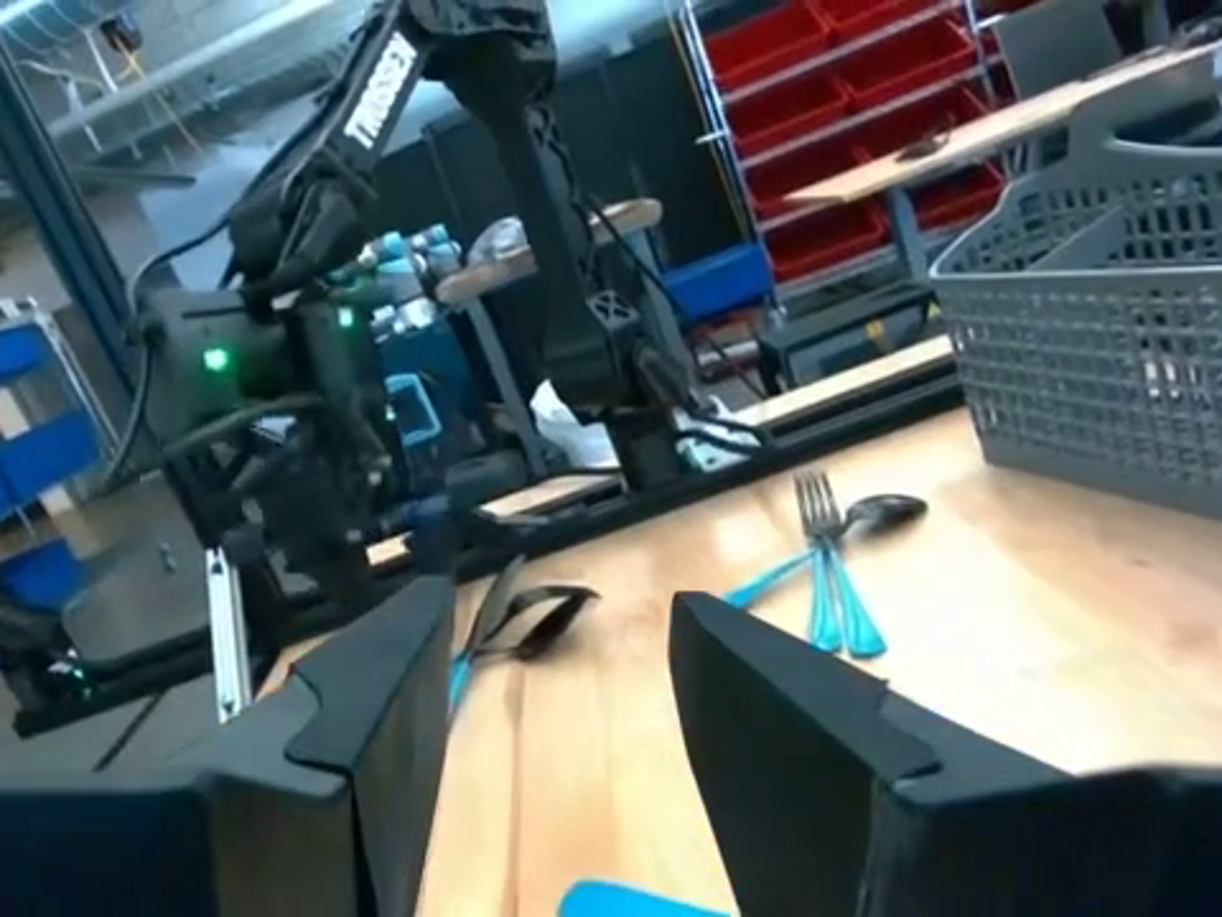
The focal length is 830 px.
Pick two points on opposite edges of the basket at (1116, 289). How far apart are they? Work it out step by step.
True size ≈ 18.9 cm
Opposite edges: (1116, 141), (1116, 492)
Size in pixels = 492 − 141 = 351 px
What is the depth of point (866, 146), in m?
3.680
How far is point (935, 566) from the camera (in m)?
0.453
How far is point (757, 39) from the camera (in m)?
3.712
